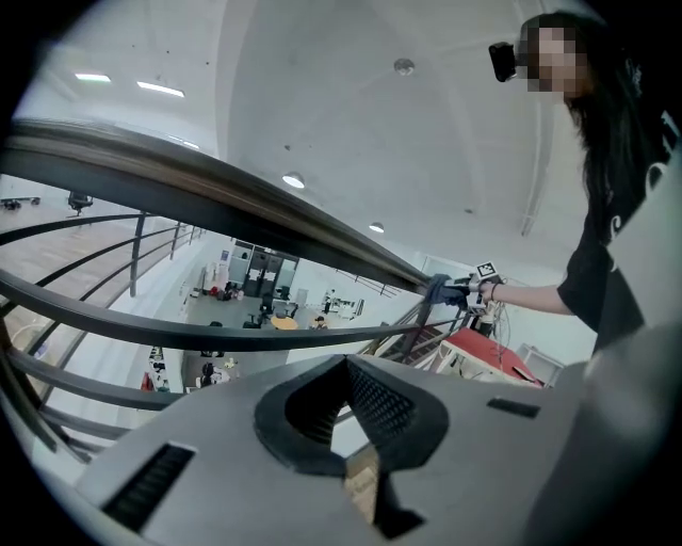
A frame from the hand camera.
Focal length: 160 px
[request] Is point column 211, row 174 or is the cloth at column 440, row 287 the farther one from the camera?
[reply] The cloth at column 440, row 287
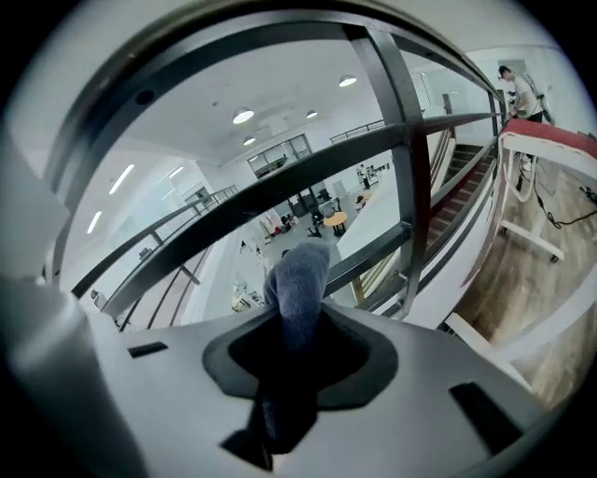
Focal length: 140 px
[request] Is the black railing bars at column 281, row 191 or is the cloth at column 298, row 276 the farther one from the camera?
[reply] The black railing bars
